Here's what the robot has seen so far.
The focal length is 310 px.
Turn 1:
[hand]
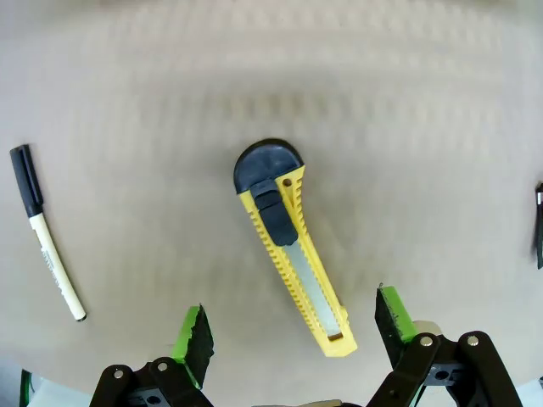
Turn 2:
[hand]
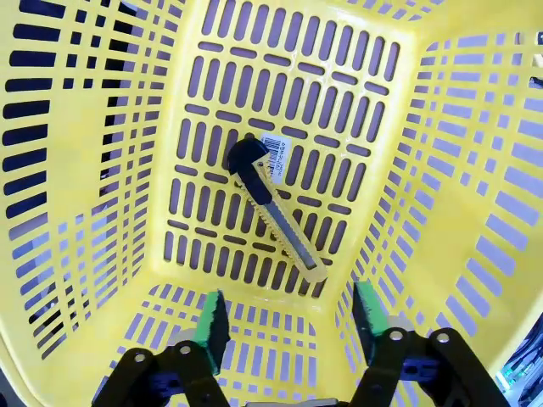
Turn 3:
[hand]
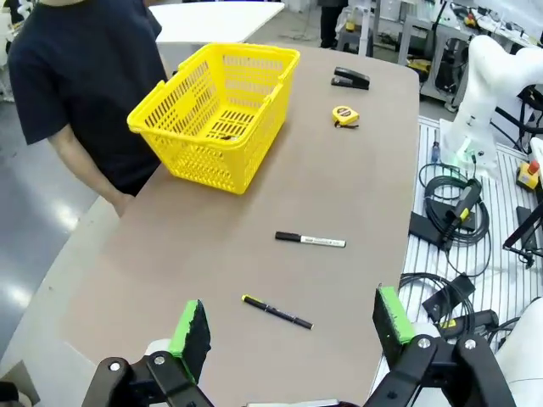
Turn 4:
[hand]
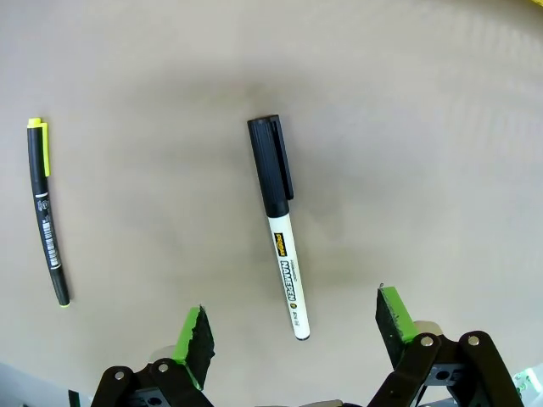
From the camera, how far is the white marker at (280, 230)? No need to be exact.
Roughly 16 cm.
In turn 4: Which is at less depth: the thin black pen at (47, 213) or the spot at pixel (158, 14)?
The spot at pixel (158, 14).
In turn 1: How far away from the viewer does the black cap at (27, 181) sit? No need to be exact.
Roughly 16 cm.
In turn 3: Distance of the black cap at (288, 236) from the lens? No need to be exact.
Roughly 59 cm.
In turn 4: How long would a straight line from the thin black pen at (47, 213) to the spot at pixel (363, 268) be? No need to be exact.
Roughly 20 cm.
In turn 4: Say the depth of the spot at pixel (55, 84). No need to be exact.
Roughly 14 cm.
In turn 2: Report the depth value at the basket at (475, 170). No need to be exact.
Roughly 14 cm.
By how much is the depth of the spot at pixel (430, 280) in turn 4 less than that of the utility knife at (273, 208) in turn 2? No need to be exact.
7 cm.
